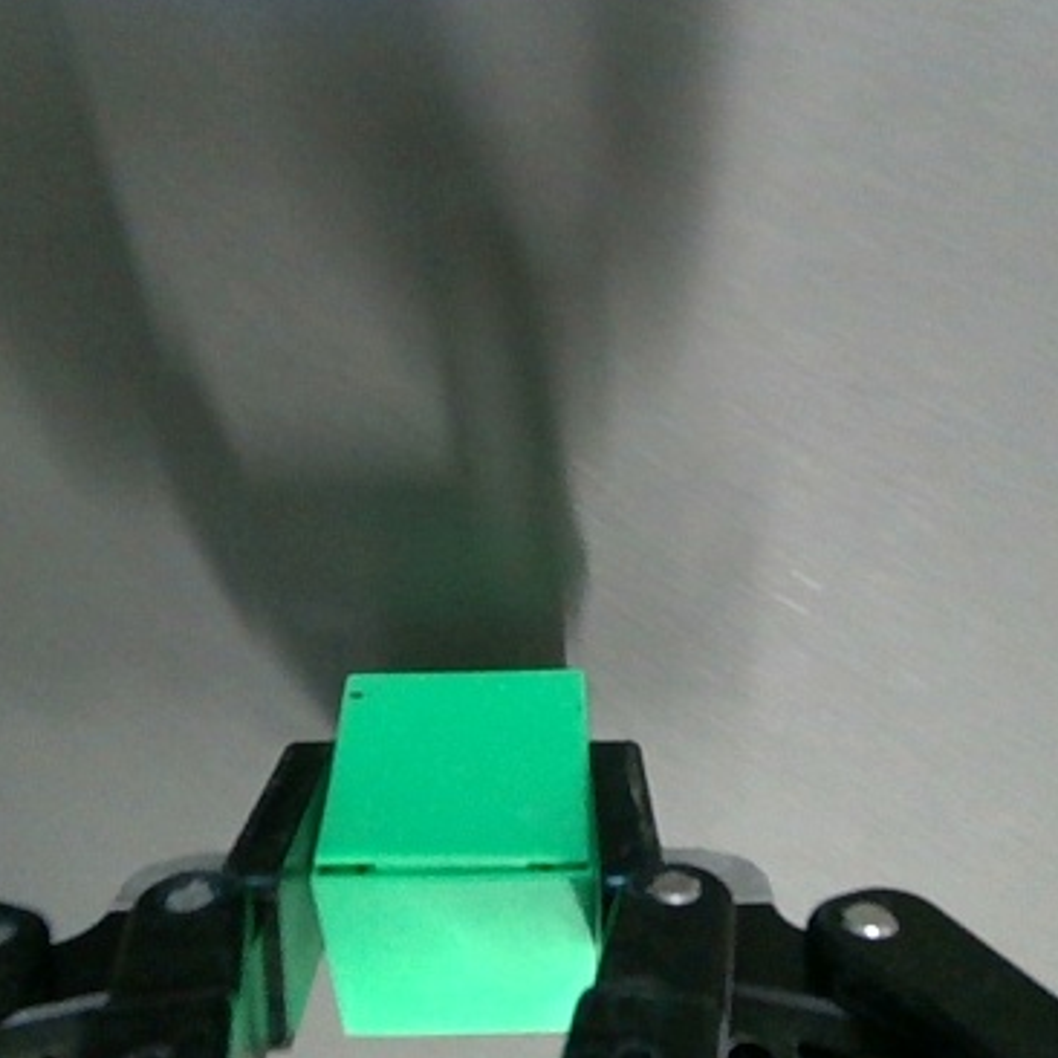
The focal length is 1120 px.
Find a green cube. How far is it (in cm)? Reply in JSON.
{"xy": [458, 836], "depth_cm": 13.5}
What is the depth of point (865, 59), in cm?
12.3
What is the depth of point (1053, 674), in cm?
17.4
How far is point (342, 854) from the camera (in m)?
0.131
